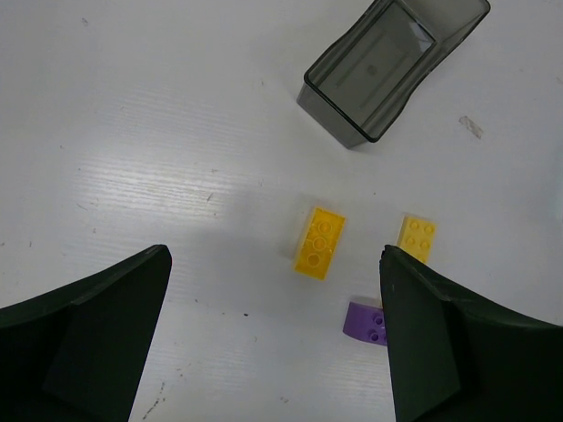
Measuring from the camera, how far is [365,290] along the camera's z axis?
1.175 ft

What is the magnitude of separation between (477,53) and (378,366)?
0.34 m

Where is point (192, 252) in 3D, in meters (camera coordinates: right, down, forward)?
(-0.084, 0.039, 0.336)

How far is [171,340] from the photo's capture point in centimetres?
33.5

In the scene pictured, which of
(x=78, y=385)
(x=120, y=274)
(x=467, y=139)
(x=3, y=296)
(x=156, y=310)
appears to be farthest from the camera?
(x=467, y=139)

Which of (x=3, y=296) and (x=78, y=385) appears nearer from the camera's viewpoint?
(x=78, y=385)

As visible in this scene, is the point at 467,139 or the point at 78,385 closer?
the point at 78,385

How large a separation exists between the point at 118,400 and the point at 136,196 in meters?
0.24

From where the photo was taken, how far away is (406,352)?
10.7 cm

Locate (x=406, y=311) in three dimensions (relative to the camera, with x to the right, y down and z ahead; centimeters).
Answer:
(3.7, 3.0, 10.6)

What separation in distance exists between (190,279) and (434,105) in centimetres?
29.9

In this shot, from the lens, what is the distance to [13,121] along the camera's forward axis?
315 millimetres

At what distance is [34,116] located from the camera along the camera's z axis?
12.50 inches

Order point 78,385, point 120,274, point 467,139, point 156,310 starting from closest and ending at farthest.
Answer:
point 78,385
point 120,274
point 156,310
point 467,139

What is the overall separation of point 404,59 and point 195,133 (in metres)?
0.22

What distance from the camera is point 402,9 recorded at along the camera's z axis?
35.9 centimetres

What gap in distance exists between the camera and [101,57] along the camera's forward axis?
32.4cm

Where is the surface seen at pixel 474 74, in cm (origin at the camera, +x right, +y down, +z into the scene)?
(20.0, -14.2, 37.0)

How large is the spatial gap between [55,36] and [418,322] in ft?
1.24

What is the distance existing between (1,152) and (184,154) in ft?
0.53

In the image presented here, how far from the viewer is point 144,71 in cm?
32.9

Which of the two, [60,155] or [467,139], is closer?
[60,155]

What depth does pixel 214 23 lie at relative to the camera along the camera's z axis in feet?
1.10
